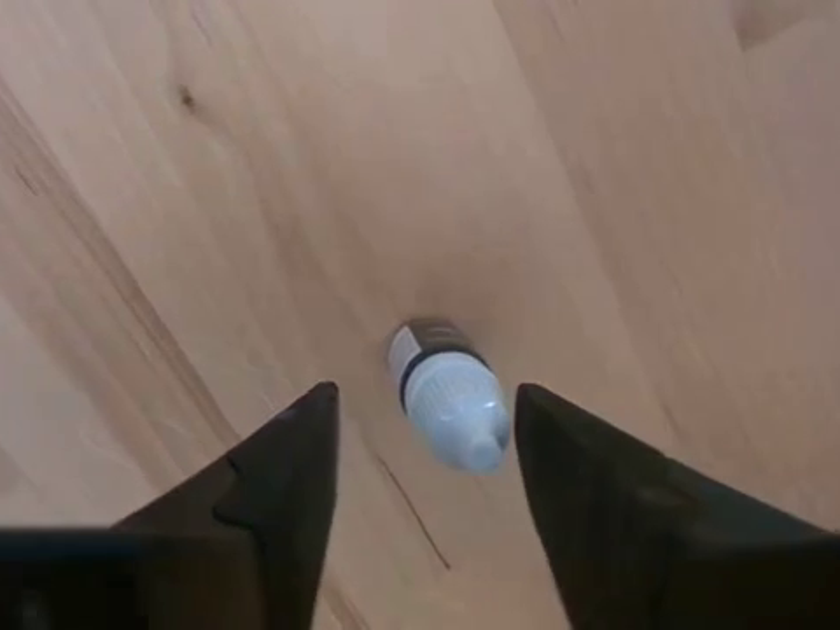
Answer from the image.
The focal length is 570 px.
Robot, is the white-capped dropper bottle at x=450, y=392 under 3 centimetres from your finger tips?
yes
